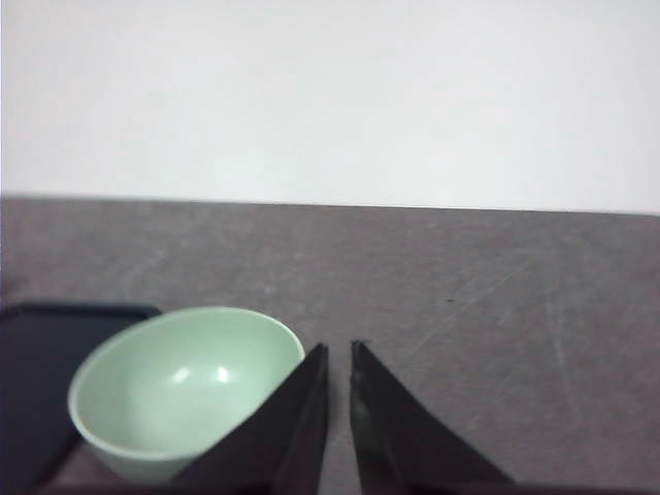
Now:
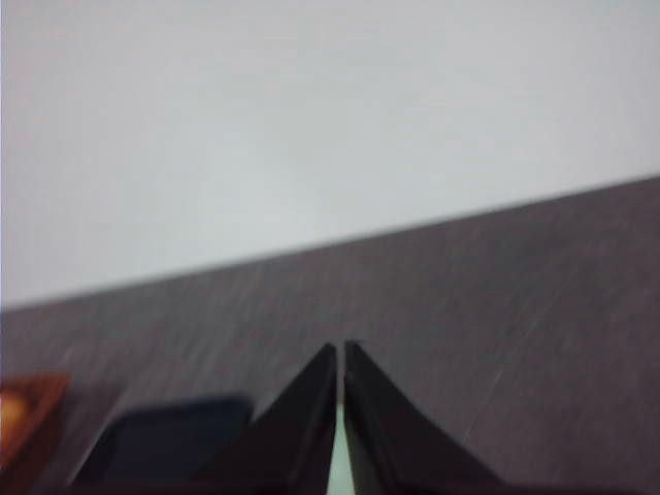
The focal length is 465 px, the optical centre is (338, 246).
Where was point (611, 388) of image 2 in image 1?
[538, 362]
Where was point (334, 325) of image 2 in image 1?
[273, 268]
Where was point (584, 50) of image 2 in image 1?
[572, 69]
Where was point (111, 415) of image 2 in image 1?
[5, 302]
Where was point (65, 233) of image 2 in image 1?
[6, 122]
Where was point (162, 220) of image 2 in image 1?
[116, 133]
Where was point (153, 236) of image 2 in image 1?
[101, 149]
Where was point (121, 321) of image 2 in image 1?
[42, 226]
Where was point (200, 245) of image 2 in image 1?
[150, 172]
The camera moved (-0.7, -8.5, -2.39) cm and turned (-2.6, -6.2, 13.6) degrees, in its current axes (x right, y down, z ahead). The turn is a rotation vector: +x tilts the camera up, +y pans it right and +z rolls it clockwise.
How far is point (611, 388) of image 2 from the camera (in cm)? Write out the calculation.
Same point in image 1: (538, 362)
Lens distortion: small
Without the rotation = (538, 362) rotated by (2.6, 6.2, -13.6) degrees = (619, 287)
Parallax in y = 287 − 388 = -101 px
Pixels from centre = 287 − 246 = 41 px
Depth = (focal length × move down − pixels from centre × move ahead) / parallax = (465 × (-8.5) − 41 × (-2.39)) / (-101) = (-3952.5 − (-97.99)) / (-101) = -3854.51 / (-101) = 38.2 cm
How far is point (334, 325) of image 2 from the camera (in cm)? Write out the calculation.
Same point in image 1: (273, 268)
Lens distortion: small
Without the rotation = (273, 268) rotated by (2.6, 6.2, -13.6) degrees = (328, 256)
Parallax in y = 256 − 325 = -69 px
Pixels from centre = 256 − 246 = 10 px
Depth = (focal length × move down − pixels from centre × move ahead) / parallax = (465 × (-8.5) − 10 × (-2.39)) / (-69) = (-3952.5 − (-23.9)) / (-69) = -3928.6 / (-69) = 56.9 cm
